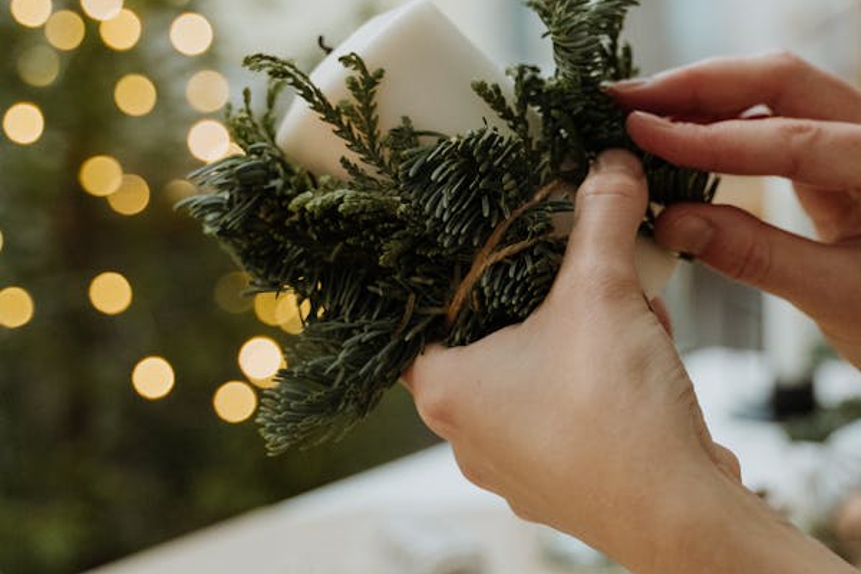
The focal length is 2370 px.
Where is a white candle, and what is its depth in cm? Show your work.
Position in the image: (418, 95)
Edge pixels: (327, 56), (673, 257)
Size in the image = √((673 - 327)² + (257 - 56)²) = 400 px
True size ≈ 12.8 cm
Depth = focal length · true size / size in the image = 2370 · 12.8 / 400 = 75.8 cm
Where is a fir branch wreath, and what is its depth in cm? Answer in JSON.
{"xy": [426, 197], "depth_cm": 72.7}
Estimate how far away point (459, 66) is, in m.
0.763
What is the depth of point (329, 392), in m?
0.731
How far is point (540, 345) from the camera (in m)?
0.701
